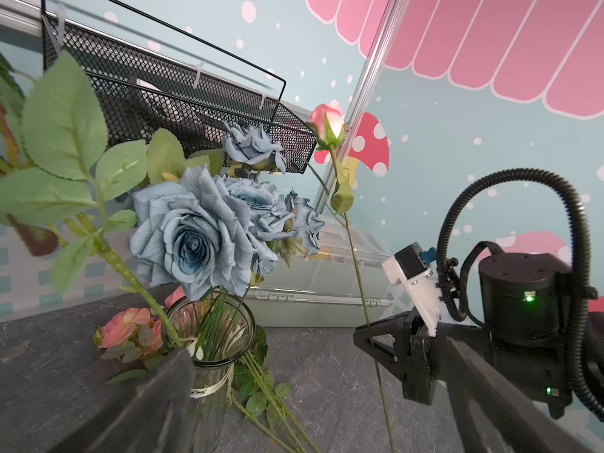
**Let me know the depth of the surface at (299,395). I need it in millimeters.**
488 millimeters

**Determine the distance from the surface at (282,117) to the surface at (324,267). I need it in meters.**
0.326 meters

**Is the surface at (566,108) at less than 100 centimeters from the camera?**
Yes

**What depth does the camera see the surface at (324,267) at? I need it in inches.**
21.4 inches

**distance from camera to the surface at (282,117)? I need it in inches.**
22.4 inches

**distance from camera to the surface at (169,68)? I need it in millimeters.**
410 millimeters

